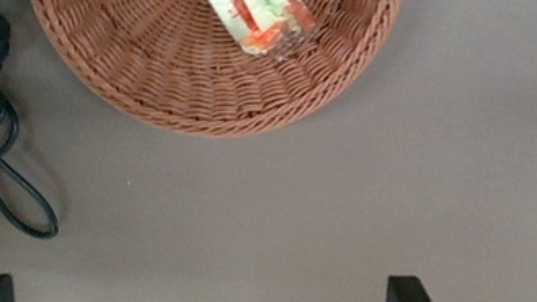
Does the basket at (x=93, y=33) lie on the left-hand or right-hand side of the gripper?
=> left
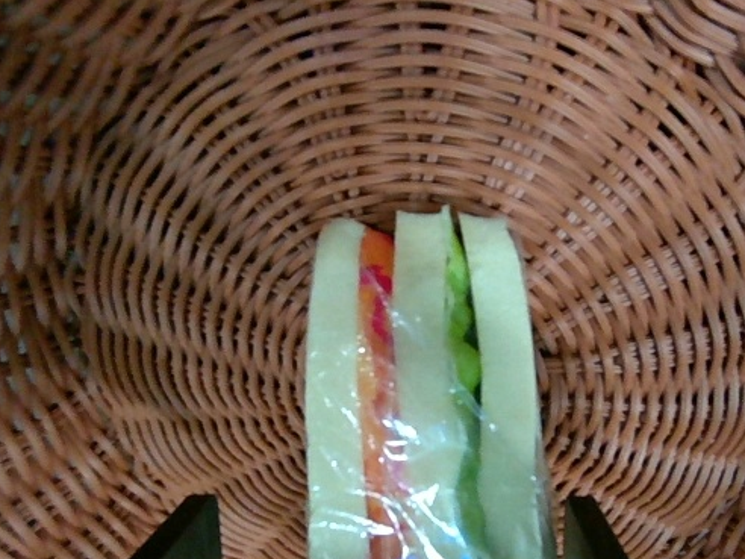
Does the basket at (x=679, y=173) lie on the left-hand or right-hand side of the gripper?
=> right
